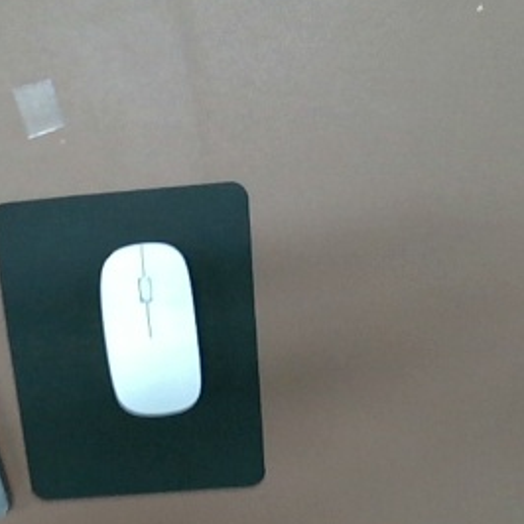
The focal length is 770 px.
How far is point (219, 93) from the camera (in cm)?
45.6
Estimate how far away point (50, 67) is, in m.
0.454
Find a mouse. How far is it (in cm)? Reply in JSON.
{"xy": [146, 288], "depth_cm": 47.6}
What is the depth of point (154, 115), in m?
0.461
